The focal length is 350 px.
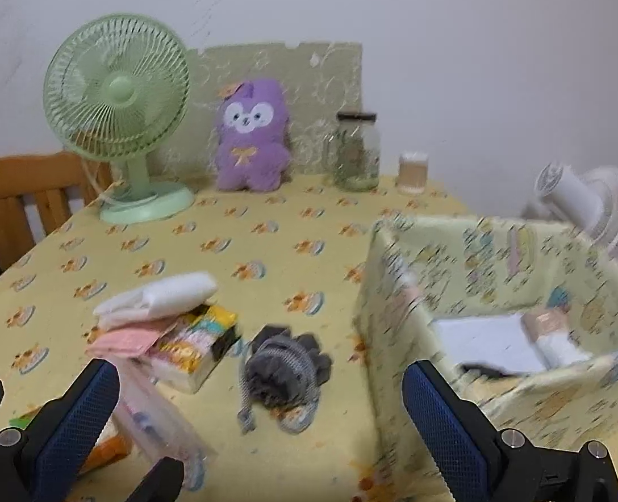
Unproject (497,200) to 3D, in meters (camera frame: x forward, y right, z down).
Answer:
(0.769, 0.469, -0.126)

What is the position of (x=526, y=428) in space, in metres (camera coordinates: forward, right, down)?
(0.120, 0.101, 0.076)

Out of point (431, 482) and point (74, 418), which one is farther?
point (431, 482)

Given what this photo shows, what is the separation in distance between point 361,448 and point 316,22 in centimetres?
69.9

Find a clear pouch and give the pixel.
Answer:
(160, 419)

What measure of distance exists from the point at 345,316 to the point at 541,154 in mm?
756

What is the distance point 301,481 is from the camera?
16.5cm

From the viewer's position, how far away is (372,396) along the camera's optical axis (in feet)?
0.736

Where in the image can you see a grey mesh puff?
(282,373)

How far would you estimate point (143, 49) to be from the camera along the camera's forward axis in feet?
1.249

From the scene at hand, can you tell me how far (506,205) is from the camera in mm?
775

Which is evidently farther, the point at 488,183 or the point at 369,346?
the point at 488,183

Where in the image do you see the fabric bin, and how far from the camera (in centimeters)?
[512, 385], 10.4 centimeters

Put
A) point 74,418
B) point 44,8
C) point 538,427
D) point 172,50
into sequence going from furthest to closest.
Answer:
point 44,8
point 172,50
point 538,427
point 74,418

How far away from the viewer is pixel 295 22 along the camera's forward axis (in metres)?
0.588

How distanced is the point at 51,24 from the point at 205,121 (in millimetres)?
471

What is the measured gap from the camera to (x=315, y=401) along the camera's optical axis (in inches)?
8.64

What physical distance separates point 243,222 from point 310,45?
39.9 centimetres

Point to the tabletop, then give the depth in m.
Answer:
(262, 237), 0.451 m

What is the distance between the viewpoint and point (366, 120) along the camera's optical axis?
1.885 feet

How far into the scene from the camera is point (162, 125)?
456mm
